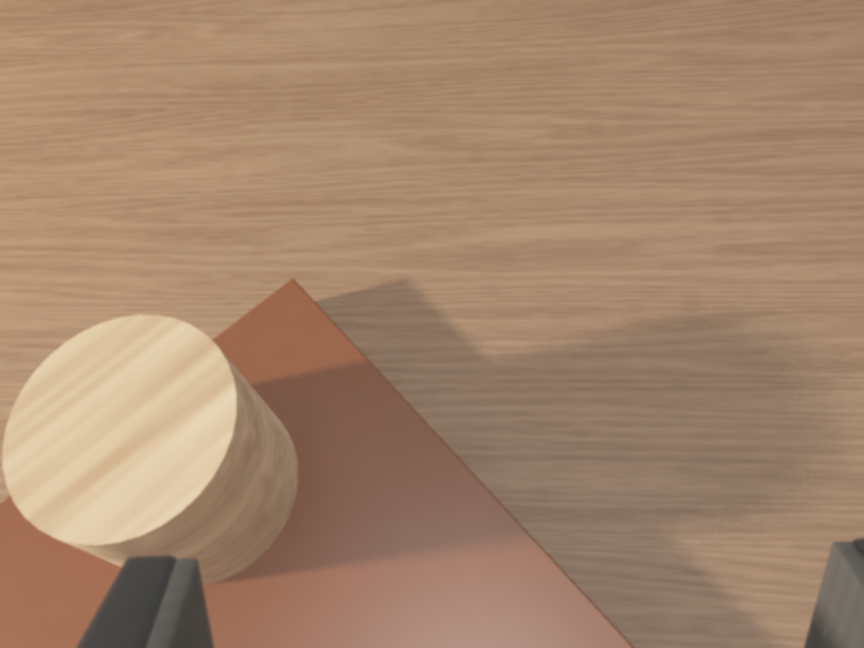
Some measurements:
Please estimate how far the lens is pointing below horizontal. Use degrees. about 62°
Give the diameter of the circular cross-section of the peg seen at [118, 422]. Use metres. about 0.05 m
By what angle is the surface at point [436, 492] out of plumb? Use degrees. about 90°
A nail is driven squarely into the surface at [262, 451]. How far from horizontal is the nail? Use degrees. about 0°
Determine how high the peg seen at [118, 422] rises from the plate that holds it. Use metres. about 0.05 m
